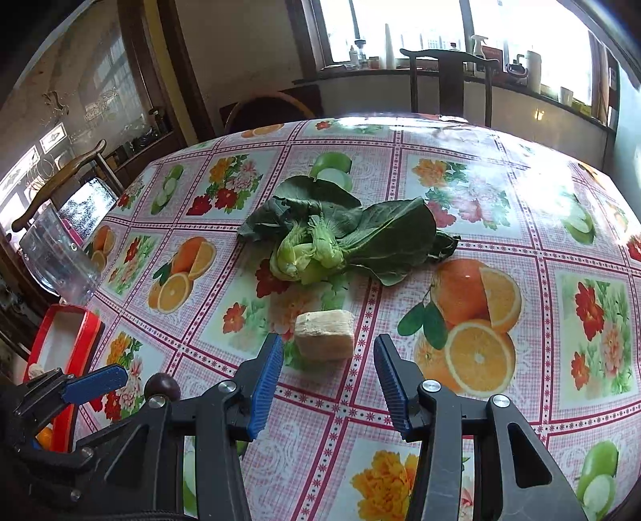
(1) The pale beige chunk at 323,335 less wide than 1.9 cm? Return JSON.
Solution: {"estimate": false}
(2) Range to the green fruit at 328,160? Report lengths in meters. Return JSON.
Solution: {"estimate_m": 0.238}
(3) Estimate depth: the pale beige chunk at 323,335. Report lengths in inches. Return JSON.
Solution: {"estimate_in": 4.7}
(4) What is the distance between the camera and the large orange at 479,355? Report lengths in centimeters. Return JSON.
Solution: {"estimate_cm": 11.7}
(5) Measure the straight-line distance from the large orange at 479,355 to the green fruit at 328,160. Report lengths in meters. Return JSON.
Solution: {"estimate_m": 0.223}
